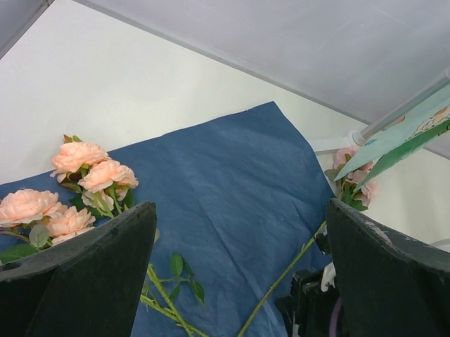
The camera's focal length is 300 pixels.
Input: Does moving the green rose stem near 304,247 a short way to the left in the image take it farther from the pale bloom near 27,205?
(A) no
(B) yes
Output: A
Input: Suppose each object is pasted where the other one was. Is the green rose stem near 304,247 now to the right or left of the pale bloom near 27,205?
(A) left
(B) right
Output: A
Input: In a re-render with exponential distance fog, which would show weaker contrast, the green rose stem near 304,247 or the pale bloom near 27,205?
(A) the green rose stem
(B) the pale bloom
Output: A
